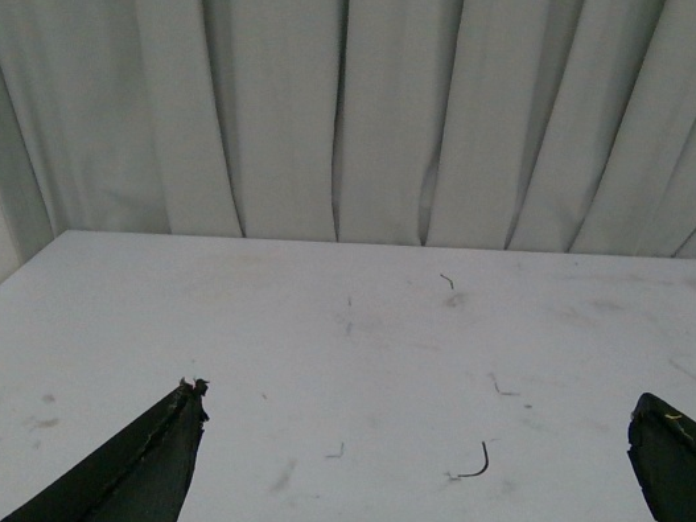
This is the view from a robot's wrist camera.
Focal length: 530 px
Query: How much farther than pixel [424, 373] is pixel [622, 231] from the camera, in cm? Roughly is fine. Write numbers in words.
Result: eighteen centimetres
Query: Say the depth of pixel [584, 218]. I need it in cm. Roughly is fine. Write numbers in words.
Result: sixty-seven centimetres
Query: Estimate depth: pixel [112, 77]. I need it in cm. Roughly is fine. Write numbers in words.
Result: fifty-nine centimetres
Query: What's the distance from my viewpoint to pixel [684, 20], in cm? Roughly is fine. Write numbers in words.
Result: fifty centimetres
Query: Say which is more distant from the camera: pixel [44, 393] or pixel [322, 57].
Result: pixel [322, 57]
